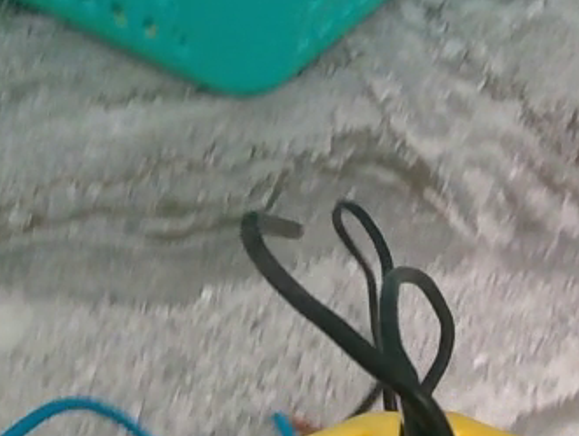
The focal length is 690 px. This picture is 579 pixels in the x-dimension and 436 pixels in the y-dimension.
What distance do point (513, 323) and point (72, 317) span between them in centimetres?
9.0

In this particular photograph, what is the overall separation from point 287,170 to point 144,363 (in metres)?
0.06

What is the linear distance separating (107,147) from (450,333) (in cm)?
9.7

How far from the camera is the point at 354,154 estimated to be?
177 mm

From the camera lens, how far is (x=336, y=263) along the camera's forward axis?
0.15 meters

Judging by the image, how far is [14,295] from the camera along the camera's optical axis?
0.15 metres

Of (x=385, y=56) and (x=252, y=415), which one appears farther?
(x=385, y=56)

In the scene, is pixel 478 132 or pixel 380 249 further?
pixel 478 132

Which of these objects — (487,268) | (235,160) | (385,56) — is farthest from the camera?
(385,56)

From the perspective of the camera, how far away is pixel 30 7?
0.22 metres

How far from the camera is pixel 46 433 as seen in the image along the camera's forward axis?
0.425 feet

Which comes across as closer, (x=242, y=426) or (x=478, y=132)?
(x=242, y=426)

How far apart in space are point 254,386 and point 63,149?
0.08 meters

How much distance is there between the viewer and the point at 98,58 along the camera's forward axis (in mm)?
205

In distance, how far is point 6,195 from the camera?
0.555ft

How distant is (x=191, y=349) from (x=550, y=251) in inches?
3.27

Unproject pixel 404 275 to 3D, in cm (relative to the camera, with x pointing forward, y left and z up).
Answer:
(14.7, -2.5, -1.2)

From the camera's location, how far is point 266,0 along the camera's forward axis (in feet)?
0.52

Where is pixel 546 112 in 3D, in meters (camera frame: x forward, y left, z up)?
(0.189, -0.074, 0.030)

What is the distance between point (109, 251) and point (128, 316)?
0.059ft

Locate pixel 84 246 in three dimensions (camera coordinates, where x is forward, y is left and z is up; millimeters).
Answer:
(158, 44, -6)

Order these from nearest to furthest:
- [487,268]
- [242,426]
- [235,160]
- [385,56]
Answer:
[242,426] < [487,268] < [235,160] < [385,56]

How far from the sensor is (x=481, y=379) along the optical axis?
0.13 m
